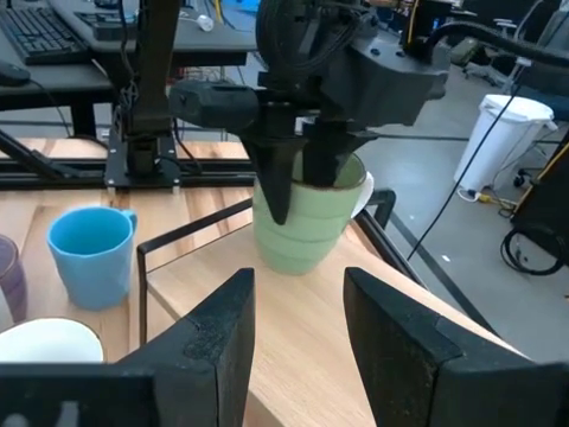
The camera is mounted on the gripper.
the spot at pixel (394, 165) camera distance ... 2971 mm
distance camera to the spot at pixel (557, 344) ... 1749 mm
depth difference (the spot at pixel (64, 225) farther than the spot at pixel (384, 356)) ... 355 mm
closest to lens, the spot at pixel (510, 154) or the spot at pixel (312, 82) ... The spot at pixel (312, 82)
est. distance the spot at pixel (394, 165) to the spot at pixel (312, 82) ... 2860 mm
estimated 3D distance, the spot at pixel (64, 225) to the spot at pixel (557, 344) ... 2059 mm
